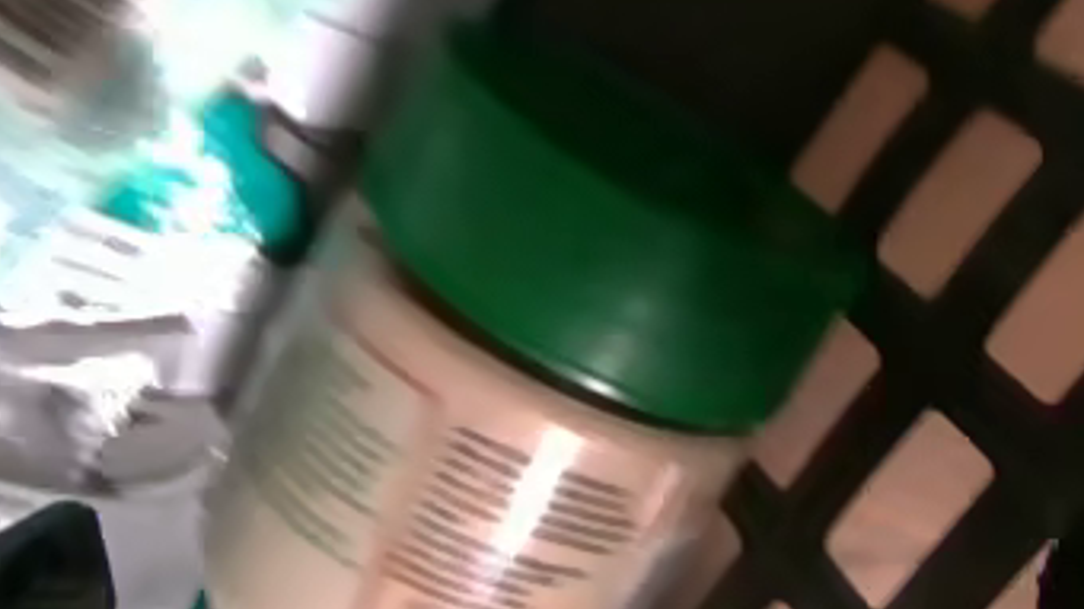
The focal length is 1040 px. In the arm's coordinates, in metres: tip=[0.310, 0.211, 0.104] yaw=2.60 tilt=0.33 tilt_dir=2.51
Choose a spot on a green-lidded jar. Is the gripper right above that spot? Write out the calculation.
Green-lidded jar: pixel (495, 416)
Going straight down, the gripper lands at: (488, 399)
Error right in the image ≈ 0.001 m
Error up in the image ≈ -0.002 m
Image right, in the arm's axes = (cos(yaw), sin(yaw)) = (cos(2.60), sin(2.60)) = (-0.857, 0.516)
Image up, in the arm's axes = (-sin(yaw), cos(yaw)) = (-0.516, -0.857)
Move = error right × image right + error up × image up = 0.001 × (-0.857, 0.516) + (-0.002) × (-0.516, -0.857) = (0.000, 0.002) m
Target = tip + move = (0.310, 0.211) + (0.000, 0.002) = (0.310, 0.213) m
Distance to move = √(0.000² + 0.002²) = 0.002 m
Lined up (within 0.02 m)? 0.002 < 0.02, so yes
